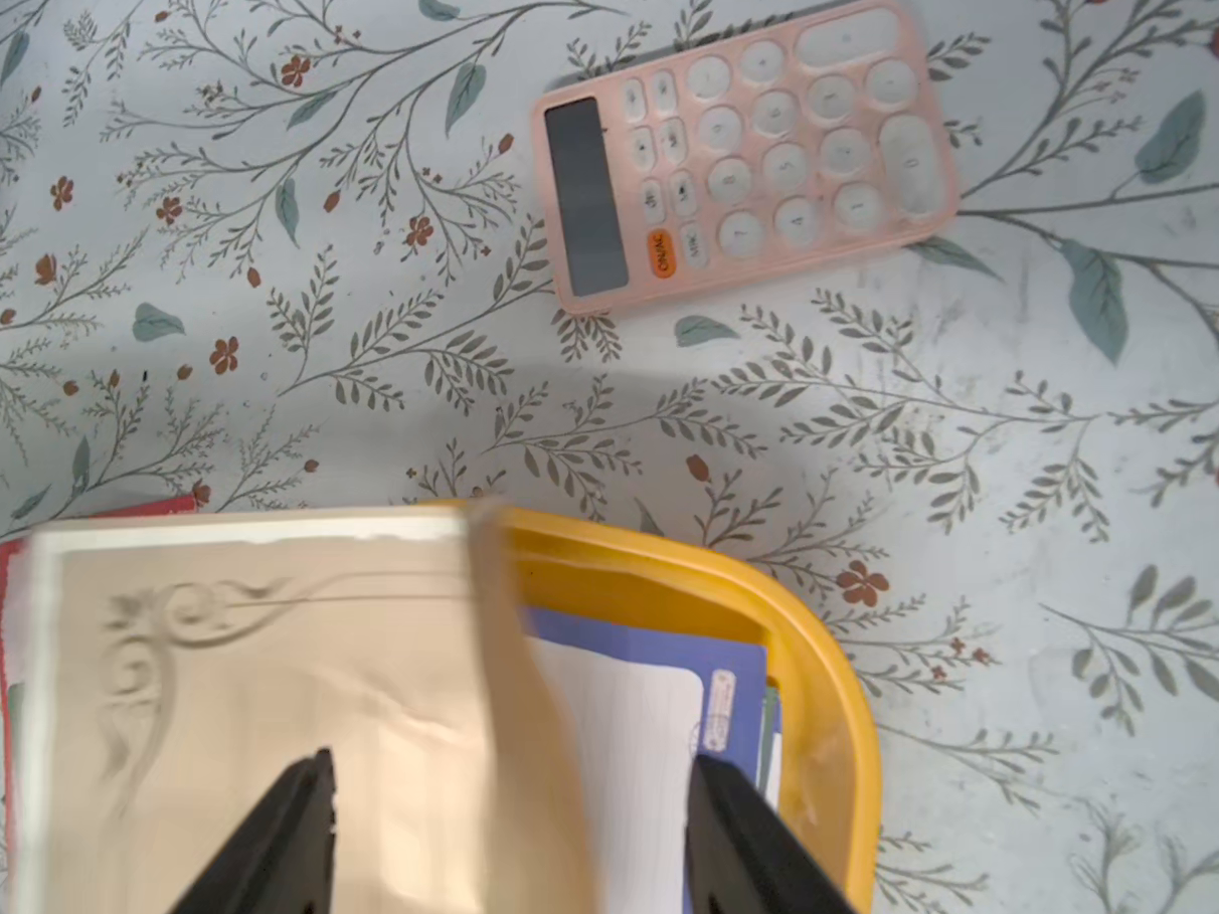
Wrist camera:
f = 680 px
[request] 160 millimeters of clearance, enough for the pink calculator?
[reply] Yes
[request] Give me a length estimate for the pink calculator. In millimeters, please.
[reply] Around 143 millimeters
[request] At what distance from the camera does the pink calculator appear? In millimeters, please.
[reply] Around 249 millimeters
